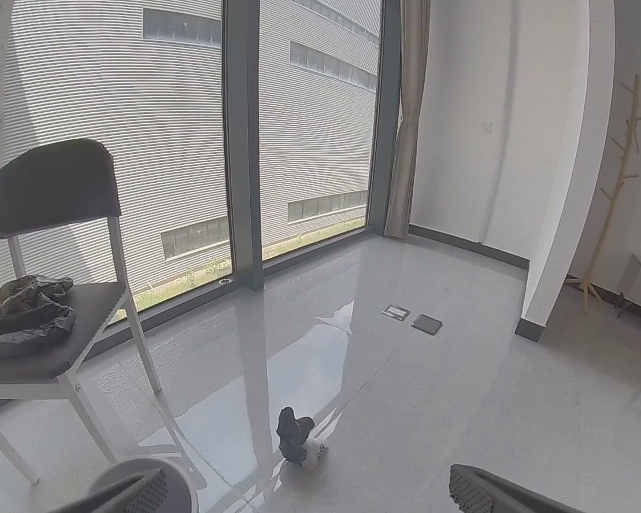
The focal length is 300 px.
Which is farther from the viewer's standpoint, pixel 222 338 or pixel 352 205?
pixel 352 205

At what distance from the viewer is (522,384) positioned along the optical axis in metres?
1.004

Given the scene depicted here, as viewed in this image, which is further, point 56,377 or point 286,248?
point 286,248

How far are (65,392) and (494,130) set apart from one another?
292.1 centimetres

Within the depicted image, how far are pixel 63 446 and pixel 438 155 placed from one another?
3031 mm

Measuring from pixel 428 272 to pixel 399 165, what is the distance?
3.278 feet

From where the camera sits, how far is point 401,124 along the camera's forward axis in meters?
2.413

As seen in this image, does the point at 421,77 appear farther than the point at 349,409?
Yes

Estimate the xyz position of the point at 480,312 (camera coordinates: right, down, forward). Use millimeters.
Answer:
(890, 278, 1535)

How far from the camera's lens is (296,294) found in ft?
5.195

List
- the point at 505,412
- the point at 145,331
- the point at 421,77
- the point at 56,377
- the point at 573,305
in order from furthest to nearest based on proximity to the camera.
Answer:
the point at 421,77 → the point at 573,305 → the point at 145,331 → the point at 505,412 → the point at 56,377

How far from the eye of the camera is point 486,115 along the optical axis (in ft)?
7.320

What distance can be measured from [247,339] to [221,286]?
0.419 metres

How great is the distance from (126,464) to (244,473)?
1.105 feet

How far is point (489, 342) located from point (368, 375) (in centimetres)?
67.6

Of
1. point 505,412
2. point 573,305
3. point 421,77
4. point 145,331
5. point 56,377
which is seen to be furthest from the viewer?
point 421,77

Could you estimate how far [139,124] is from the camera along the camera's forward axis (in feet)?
3.552

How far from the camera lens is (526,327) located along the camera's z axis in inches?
51.59

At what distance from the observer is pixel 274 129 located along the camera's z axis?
1.657 meters

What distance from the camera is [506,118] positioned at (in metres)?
2.149

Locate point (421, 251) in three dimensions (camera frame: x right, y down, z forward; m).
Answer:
(0.820, -0.056, 2.417)

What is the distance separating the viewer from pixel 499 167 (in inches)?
90.13

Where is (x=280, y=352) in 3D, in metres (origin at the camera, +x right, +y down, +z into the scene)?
(-0.157, 0.373, 1.126)
